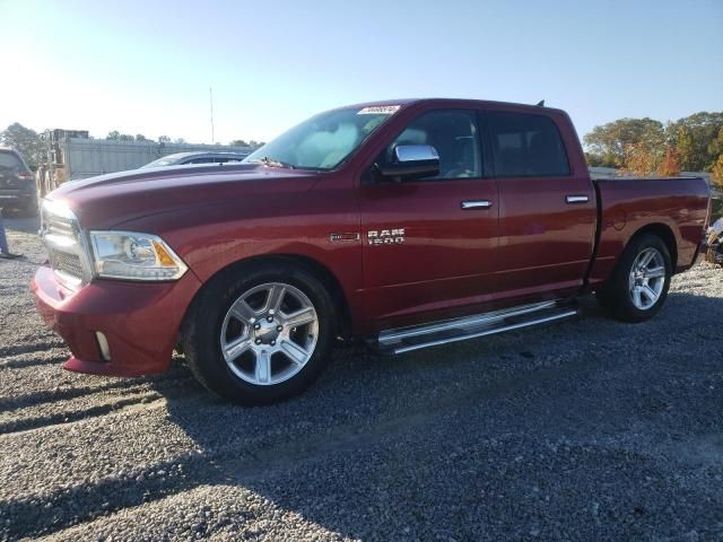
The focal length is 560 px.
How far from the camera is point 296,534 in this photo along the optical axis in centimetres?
224

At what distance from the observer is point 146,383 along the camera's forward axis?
3.69 metres

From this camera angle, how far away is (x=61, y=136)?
59.2ft

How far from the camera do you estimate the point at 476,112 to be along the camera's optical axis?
429 centimetres

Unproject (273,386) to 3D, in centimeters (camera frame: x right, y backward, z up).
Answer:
(-53, -337, -70)

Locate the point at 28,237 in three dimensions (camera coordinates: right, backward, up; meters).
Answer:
(-6.78, -11.44, 0.68)

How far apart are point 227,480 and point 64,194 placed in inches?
77.9

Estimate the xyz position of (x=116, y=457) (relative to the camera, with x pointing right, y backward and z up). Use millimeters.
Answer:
(-1189, -2729, -909)

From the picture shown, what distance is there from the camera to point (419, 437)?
3.04m

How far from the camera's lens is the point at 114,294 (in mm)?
2938

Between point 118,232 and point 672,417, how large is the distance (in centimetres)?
335

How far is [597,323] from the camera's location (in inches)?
211

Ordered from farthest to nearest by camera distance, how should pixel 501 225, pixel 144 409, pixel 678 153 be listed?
pixel 678 153 > pixel 501 225 > pixel 144 409

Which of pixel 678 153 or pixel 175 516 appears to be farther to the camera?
pixel 678 153

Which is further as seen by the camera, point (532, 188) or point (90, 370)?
point (532, 188)

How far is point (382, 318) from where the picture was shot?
3.79 m

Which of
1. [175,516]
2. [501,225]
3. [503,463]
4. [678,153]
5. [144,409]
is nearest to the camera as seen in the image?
[175,516]

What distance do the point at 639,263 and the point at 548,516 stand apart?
12.1ft

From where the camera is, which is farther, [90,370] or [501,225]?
[501,225]

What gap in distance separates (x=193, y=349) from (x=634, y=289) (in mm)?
4208

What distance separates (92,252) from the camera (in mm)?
2969

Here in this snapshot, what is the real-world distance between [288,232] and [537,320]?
86.1 inches

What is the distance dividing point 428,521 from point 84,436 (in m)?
1.84
